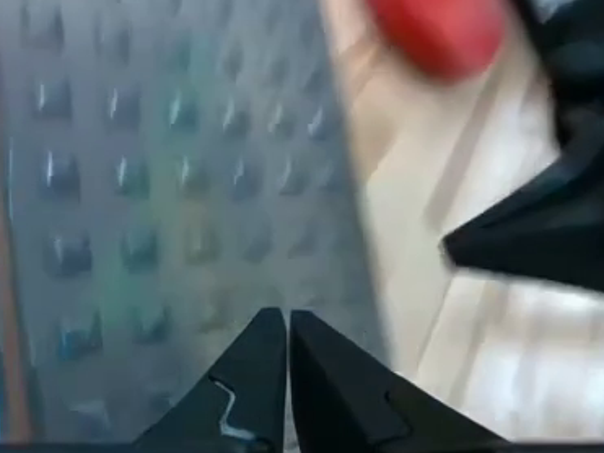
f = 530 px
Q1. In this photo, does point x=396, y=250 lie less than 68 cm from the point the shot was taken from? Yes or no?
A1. Yes

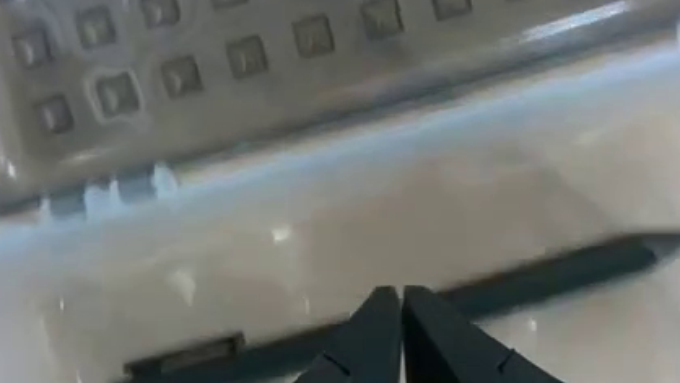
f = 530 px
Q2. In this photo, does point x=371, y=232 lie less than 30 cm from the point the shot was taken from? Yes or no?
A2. Yes

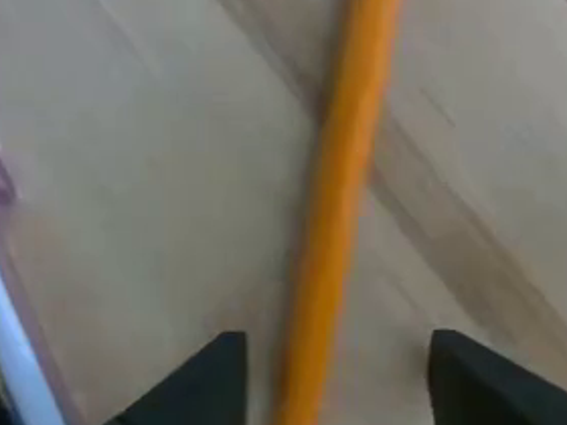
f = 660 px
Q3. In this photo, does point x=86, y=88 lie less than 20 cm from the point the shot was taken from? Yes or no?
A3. Yes

